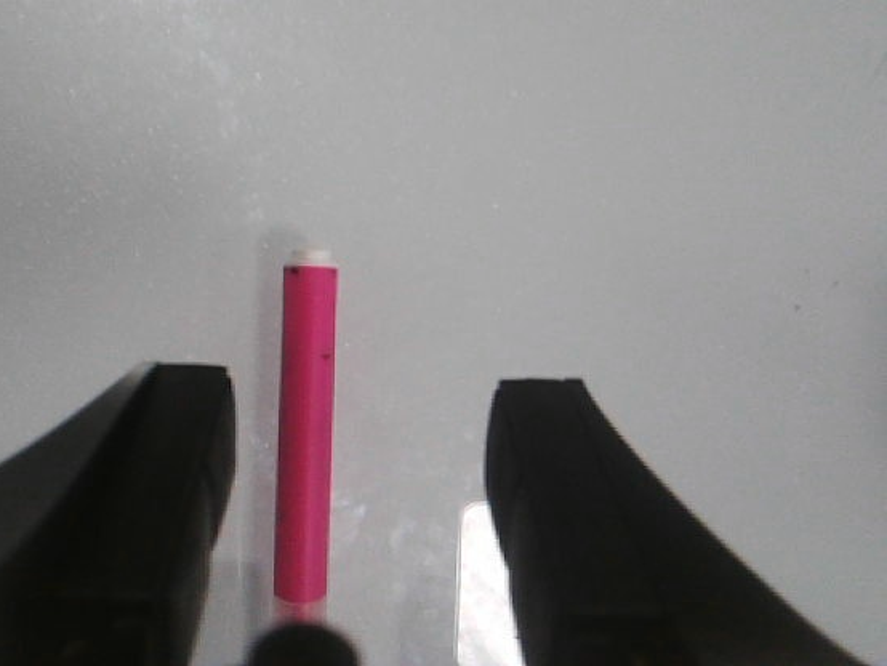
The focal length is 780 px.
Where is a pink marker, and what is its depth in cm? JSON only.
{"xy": [308, 274], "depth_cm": 21.8}
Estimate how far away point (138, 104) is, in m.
0.229
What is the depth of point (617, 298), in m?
0.252
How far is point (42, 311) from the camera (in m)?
0.220
